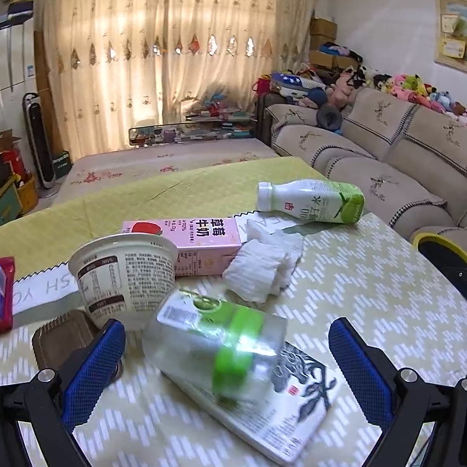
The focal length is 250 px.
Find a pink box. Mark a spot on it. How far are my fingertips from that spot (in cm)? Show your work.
Where the fingertips would meet: pixel (223, 320), depth ≈ 13.1 cm
Pink box: pixel (206, 243), depth ≈ 23.8 cm
Ahead = object depth - fingertip depth = 23.8 - 13.1 = 10.7 cm
Right of the fingertips ≈ -1.6 cm
Down from the fingertips ≈ -4.5 cm
Straight-line distance = √(ahead² + right² + down²) = √(10.7² + (-1.6)² + (-4.5)²) = 11.7 cm
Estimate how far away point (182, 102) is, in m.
2.378
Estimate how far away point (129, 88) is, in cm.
206.7
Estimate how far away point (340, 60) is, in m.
1.702
